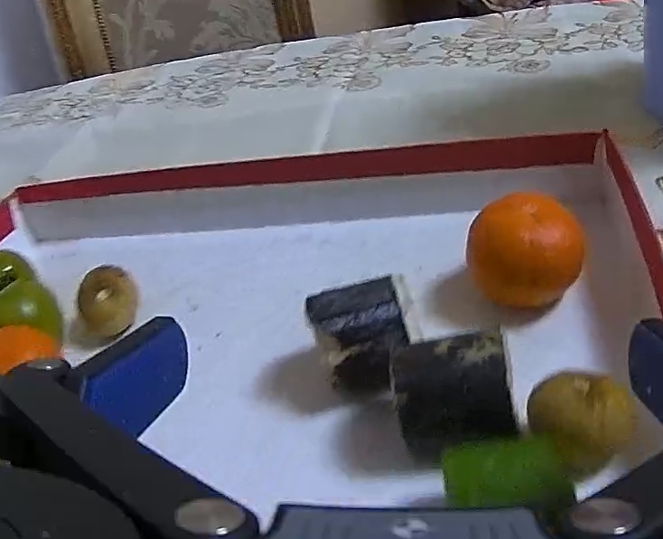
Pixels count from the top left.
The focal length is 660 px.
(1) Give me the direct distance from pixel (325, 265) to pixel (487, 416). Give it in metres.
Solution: Around 0.131 metres, point to point.
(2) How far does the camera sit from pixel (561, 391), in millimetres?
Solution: The depth is 175 millimetres.
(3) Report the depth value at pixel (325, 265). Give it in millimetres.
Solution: That's 294 millimetres.
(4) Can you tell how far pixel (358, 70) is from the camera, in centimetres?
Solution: Depth: 49.9 centimetres.
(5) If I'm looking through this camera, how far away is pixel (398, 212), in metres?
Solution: I'd estimate 0.309 metres.
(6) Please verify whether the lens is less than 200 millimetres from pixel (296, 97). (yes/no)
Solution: no
